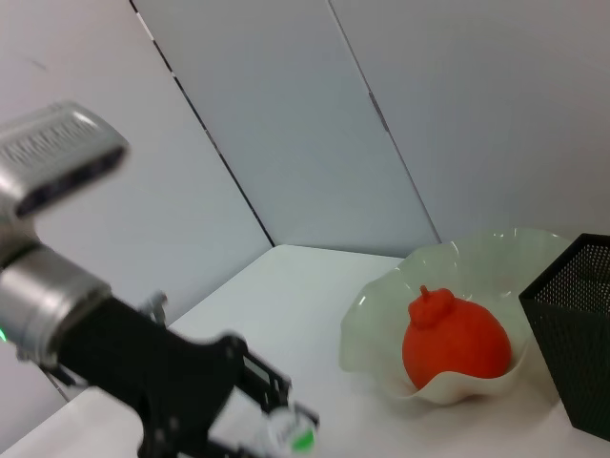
(1) does the point at (381, 316) sit closer to the lens than point (271, 215) does
Reply YES or NO.
Solution: YES
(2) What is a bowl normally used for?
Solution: Holding food or small items
(3) The point at (381, 316) from point (271, 215), distance? No need to be exact. Tell me briefly.
Solution: Roughly 17 in.
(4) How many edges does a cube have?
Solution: A cube has twelve edges.
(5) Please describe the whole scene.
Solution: A pale bowl with a wavy rim sits on a white surface and holds a rounded red object. A black mesh container stands at the right, and a blurry black and silver gripper reaches in from the left. Plain light grey panels form the background.
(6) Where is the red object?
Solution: In the pale wavy-edged bowl
